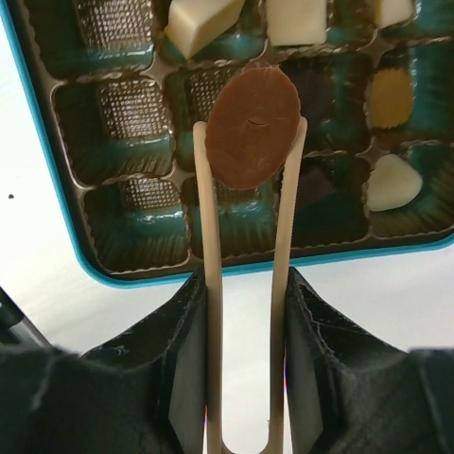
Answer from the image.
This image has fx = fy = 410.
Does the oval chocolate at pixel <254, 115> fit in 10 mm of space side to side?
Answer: no
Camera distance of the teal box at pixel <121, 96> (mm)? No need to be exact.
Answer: 199 mm
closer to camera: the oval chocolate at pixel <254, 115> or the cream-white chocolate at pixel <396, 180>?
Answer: the oval chocolate
